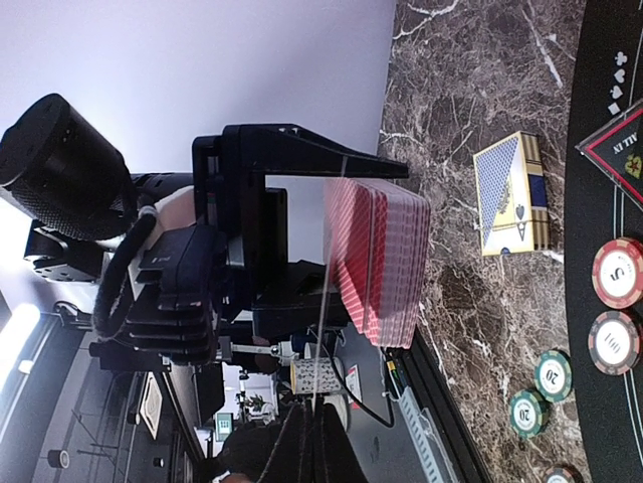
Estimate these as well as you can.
Quick one: depth of the deck at (387, 262)? Roughly is fine. Tell me briefly.

It's roughly 121 millimetres from the lens.

Estimate depth: the point at (294, 440). Roughly is fine. Tell me briefly.

69 millimetres from the camera.

Check if the point at (66, 191) is closer to camera than the point at (210, 33). (yes/no)

Yes

What's the as-the-crow-flies distance from the deck at (387, 262) to the point at (294, 440)? Roughly is fine. Tell me briefly.

My estimate is 71 millimetres.

whats closer to the camera the point at (430, 63) or the point at (58, 405)
Tell me briefly.

That would be the point at (430, 63).

How far is the point at (364, 185) from where the picture was taken? Roughly is fine. Tell me briefly.

134 millimetres or so.

How far into the scene is the point at (381, 228), counting from the camera? Roughly is fine. Tell me briefly.

Around 121 millimetres.

